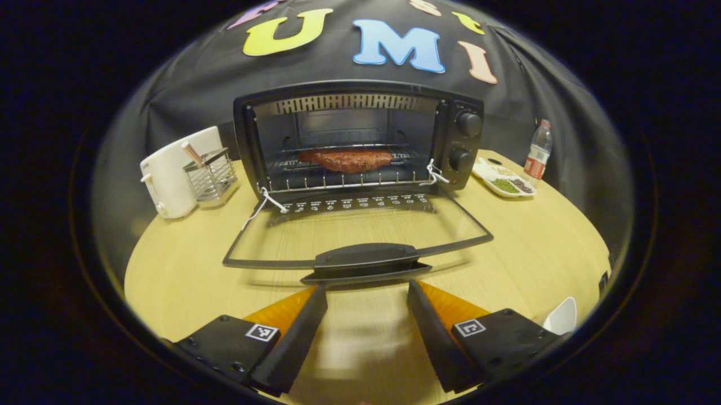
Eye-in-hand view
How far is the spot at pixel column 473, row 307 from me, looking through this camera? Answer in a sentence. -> I'd estimate 82 millimetres.
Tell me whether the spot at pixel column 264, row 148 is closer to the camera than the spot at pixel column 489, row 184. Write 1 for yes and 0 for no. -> 1
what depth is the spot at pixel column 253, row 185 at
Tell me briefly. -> Somewhere near 241 millimetres.
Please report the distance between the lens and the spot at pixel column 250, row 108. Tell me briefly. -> Maybe 164 millimetres.
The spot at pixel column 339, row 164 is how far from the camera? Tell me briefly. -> Depth: 252 millimetres.
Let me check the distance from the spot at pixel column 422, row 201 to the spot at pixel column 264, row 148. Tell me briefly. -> ~257 millimetres
